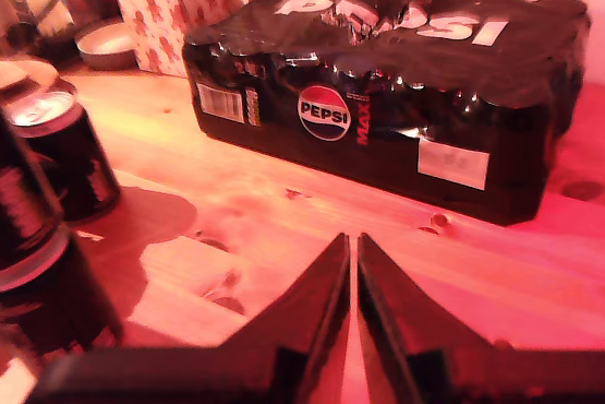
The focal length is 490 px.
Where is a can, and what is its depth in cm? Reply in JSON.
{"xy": [56, 128], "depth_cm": 43.1}
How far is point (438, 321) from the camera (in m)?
0.086
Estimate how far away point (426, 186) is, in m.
0.458
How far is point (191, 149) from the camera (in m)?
0.574
